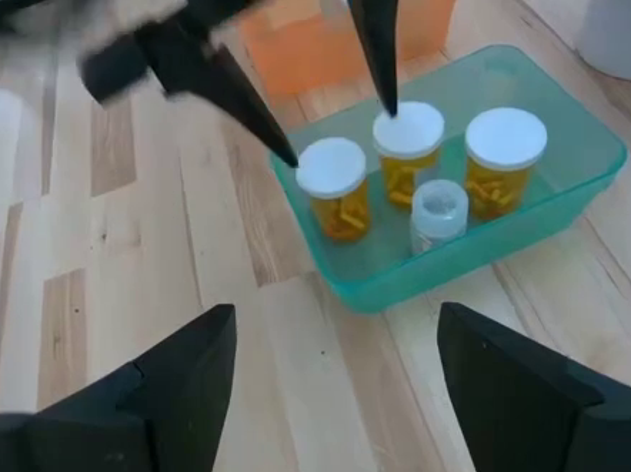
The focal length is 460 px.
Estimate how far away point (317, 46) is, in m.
0.39
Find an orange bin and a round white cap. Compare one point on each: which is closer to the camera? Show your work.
Orange bin: at (297, 33), depth ≈ 37.9 cm
Round white cap: at (409, 133), depth ≈ 29.3 cm
Compare the depths: 29.3 < 37.9
Answer: round white cap
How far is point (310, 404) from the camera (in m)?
0.29
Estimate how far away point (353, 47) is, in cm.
40.0
